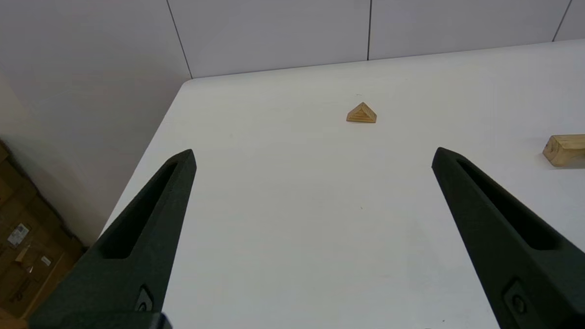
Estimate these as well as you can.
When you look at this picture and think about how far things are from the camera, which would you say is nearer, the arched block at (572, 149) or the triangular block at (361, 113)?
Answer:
The arched block.
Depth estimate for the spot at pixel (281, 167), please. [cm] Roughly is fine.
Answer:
Approximately 45 cm.
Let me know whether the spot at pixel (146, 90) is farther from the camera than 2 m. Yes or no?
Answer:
No.
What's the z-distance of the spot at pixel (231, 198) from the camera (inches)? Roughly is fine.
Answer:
Approximately 16 in.
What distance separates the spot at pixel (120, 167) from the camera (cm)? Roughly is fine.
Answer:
Approximately 91 cm.
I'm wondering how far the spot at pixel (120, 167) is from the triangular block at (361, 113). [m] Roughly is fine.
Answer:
Approximately 0.73 m.
